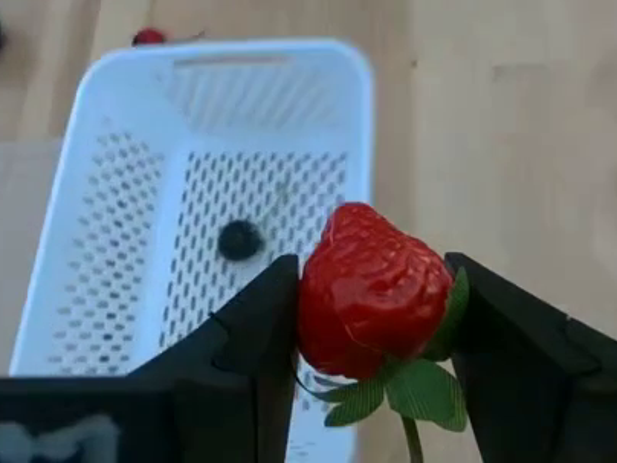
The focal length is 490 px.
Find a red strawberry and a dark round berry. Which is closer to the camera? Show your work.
Red strawberry: at (367, 284), depth ≈ 9.7 cm
Dark round berry: at (240, 240), depth ≈ 30.1 cm
Compare the depths: 9.7 < 30.1
Closer to the camera: red strawberry
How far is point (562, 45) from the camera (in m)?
0.321
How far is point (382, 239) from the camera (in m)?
0.104
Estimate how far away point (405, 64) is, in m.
0.338
